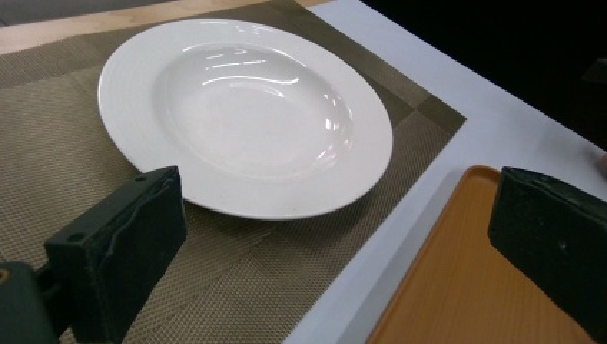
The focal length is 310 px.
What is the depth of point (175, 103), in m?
0.235
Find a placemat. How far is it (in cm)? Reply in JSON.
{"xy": [254, 268], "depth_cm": 18.8}
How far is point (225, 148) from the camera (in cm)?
23.1
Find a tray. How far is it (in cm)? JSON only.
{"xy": [467, 300], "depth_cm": 21.0}
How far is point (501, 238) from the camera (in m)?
0.087
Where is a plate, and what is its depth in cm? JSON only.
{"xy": [232, 102], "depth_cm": 26.5}
